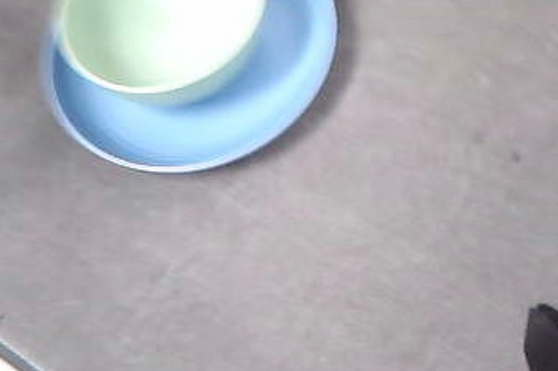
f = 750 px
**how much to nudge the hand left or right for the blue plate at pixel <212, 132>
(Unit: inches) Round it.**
From here, 1 in left.

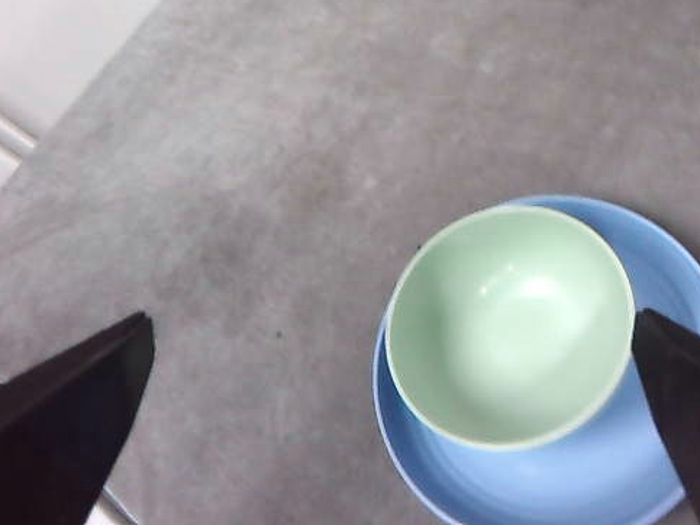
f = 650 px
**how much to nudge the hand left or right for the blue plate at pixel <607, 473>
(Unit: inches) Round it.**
From here, 4 in right.

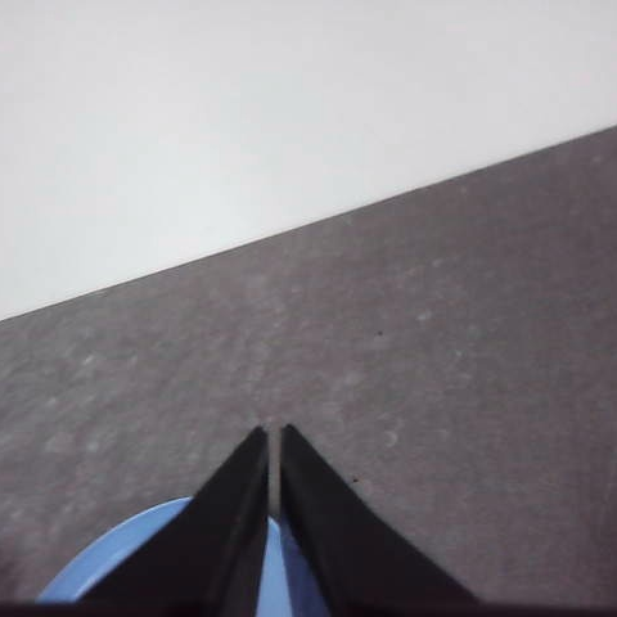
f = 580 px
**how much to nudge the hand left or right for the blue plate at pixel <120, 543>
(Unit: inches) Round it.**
From here, 4 in left.

